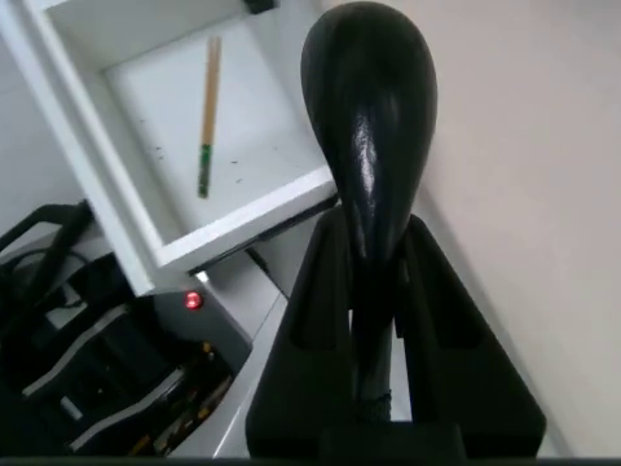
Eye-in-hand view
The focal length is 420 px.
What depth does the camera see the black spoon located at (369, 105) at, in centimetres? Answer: Roughly 10.0 centimetres from the viewpoint.
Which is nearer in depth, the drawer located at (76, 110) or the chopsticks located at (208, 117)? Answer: The nearer one is the drawer.
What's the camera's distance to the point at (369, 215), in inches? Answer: That's 4.1 inches.
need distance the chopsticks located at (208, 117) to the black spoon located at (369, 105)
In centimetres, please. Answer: The distance is about 53.1 centimetres.
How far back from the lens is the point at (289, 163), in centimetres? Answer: I'd estimate 58.8 centimetres.
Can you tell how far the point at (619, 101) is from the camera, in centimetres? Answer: The camera is 18.6 centimetres from the point at (619, 101).
